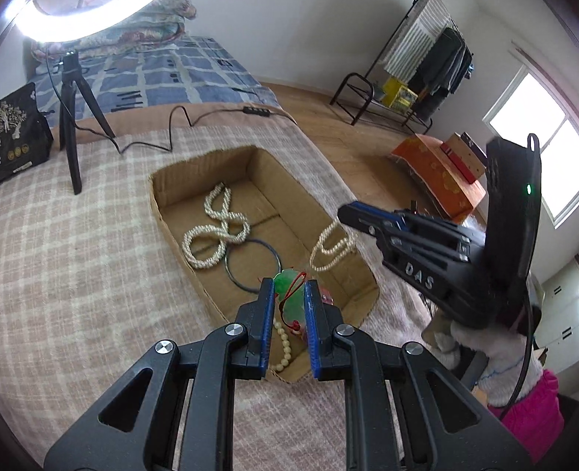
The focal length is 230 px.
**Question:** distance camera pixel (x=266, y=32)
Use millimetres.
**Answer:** 1091

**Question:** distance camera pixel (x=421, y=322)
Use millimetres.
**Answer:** 335

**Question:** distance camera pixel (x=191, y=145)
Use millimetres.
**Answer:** 346

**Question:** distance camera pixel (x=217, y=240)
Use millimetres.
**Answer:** 266

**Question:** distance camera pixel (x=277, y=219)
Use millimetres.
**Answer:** 326

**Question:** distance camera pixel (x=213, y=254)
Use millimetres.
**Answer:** 256

